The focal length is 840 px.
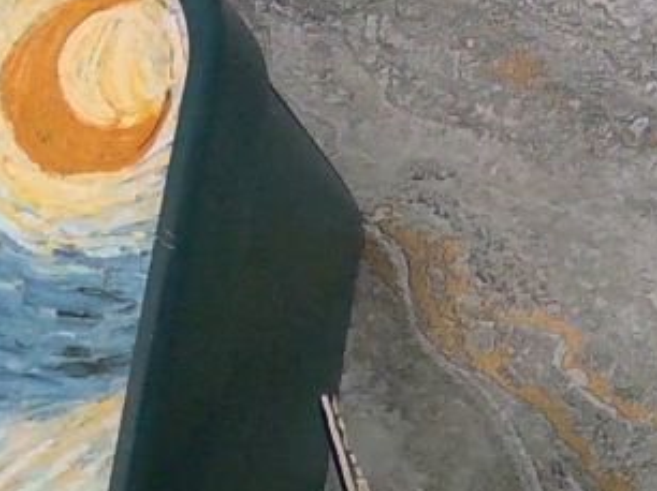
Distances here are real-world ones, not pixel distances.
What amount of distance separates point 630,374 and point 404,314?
1.55 inches

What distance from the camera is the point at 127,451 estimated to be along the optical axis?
0.250 ft

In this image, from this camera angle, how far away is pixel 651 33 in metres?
0.147

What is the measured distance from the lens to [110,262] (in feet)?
0.263

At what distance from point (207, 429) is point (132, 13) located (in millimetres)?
43

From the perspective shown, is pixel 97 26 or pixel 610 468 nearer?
pixel 97 26

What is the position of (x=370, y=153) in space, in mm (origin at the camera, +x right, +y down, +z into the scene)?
(8, -17, 156)

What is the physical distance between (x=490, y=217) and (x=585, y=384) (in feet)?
0.109

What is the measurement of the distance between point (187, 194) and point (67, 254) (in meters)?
0.013

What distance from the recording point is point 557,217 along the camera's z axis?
14.4 centimetres

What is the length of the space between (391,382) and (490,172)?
41 millimetres

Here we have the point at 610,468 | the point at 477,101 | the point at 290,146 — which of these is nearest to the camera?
the point at 290,146

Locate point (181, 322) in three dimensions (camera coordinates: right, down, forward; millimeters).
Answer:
(-14, 7, 81)

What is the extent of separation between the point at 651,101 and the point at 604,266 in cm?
3.1

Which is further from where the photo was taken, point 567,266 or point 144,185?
point 567,266

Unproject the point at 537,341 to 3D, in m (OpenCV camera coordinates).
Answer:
(0.036, 0.016, 0.140)

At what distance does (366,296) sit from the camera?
5.90 inches

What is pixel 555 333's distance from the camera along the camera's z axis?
0.459ft

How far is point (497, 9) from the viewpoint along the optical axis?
0.156 meters

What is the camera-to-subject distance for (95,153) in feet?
0.273

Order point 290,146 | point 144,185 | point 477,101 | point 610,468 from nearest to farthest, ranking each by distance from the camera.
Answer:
point 144,185, point 290,146, point 610,468, point 477,101

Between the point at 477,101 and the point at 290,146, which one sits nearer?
the point at 290,146

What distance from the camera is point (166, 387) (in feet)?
0.259
